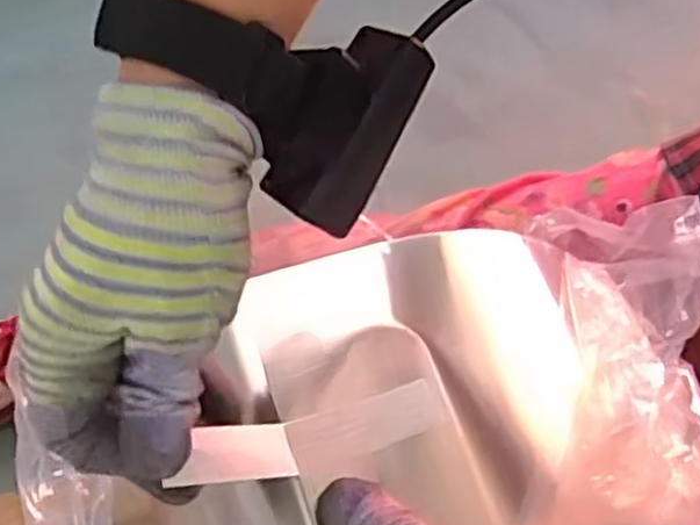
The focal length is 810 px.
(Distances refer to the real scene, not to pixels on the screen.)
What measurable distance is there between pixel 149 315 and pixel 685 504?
7.79 inches

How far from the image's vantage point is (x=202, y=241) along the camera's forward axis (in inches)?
9.38

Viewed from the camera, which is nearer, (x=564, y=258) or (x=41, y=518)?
(x=41, y=518)

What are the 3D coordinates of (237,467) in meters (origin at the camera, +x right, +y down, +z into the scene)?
(-0.038, 0.070, 0.277)

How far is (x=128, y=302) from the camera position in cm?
23.3

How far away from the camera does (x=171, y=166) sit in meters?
0.234

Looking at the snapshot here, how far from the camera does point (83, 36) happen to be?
4.030 feet

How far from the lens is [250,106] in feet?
0.821

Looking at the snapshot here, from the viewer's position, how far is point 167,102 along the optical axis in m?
0.233

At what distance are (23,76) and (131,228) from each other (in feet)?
3.536

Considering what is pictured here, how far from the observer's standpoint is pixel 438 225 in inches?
19.31

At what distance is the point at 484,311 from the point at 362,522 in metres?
0.121

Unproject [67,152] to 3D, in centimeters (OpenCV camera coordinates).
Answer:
(-36.3, -14.1, 103.7)

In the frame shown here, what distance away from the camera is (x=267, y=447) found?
0.288 meters

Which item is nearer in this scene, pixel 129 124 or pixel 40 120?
pixel 129 124

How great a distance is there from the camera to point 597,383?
1.077 ft

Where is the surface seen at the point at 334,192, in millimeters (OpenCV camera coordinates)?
(-5, -24, 274)

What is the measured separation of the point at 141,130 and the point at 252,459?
120 millimetres

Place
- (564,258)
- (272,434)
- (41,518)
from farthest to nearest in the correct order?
(564,258) → (41,518) → (272,434)

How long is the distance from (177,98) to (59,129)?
2.967 feet

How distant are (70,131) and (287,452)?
2.861ft

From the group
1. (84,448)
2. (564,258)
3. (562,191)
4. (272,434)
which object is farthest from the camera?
(562,191)

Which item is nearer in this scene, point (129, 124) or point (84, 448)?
point (129, 124)
